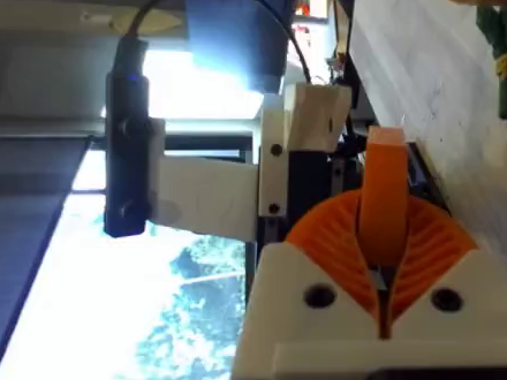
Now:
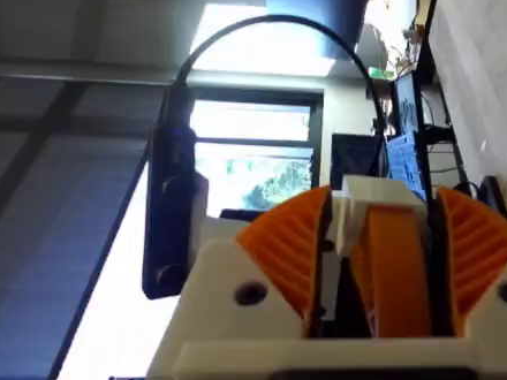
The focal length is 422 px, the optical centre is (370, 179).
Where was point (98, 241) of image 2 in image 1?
[6, 308]
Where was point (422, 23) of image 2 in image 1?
[343, 51]
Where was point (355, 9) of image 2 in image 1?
[279, 43]
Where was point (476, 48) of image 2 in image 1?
[389, 43]
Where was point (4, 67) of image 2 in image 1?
out of view
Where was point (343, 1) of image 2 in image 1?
[267, 36]
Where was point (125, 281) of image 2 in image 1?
[41, 350]
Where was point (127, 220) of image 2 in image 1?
[41, 282]
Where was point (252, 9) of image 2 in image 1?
[174, 54]
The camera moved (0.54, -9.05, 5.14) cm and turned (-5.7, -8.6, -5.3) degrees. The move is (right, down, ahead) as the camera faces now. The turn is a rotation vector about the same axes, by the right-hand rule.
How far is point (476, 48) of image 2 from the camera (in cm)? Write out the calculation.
Match in image 1: (389, 43)
Lens distortion: small
Corrected for the turn = (389, 43) rotated by (5.7, 8.6, 5.3) degrees = (471, -3)
Disparity in y = -3 - 48 = -51 px
Pixels from centre = -3 - 179 = -182 px
Depth = (focal length * move down - pixels from centre * move ahead) / disparity = (422 * (-9.05) - (-182) * 5.14) / (-51) = (-3819.1 - (-935.48)) / (-51) = -2883.62 / (-51) = 56.5 cm
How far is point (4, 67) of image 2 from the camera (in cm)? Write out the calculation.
Match in image 1: out of view, so can't triangulate
Depth ≈ 338.9 cm
